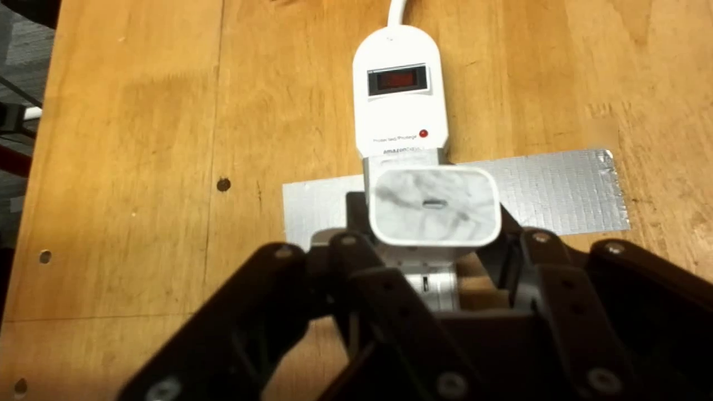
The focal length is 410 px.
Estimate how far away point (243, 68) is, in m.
0.287
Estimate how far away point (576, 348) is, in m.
0.074
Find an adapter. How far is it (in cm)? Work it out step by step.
Position in the image: (435, 211)
Edges: (368, 204), (499, 207)
Apparent span = sqrt((499 - 368)^2 + (207 - 204)^2) = 131 px
Real span: about 4.5 cm
Depth = focal length * real span / apparent span = 410 * 4.5 / 131 = 14.1 cm
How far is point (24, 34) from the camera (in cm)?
137.1
